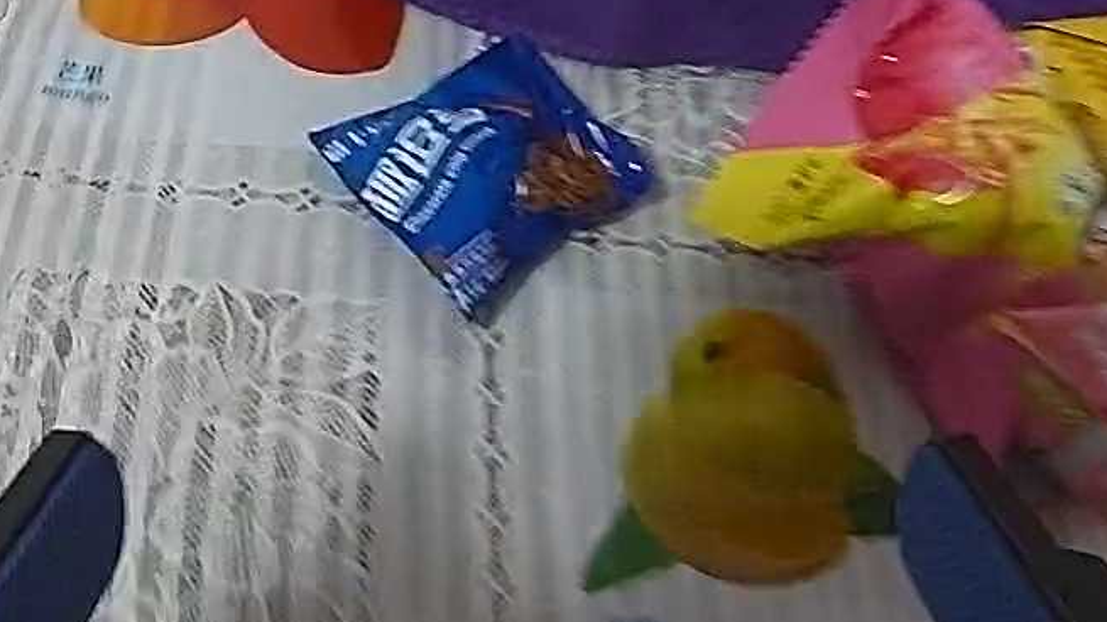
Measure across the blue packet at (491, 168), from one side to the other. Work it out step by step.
True span ≈ 4.5 cm
Edge pixels: (430, 86), (553, 250)
Span in the image = √((553 − 430)² + (250 − 86)²) = 205 px
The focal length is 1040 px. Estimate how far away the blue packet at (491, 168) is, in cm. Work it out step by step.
Depth = focal length × true span ÷ span in the image = 1040 × 4.5 ÷ 205 = 22.8 cm
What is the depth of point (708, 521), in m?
0.20
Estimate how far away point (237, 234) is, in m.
0.21
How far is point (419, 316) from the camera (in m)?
0.21
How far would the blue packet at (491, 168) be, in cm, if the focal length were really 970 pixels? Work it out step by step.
Depth = focal length × true span ÷ span in the image = 970 × 4.5 ÷ 205 = 21.3 cm
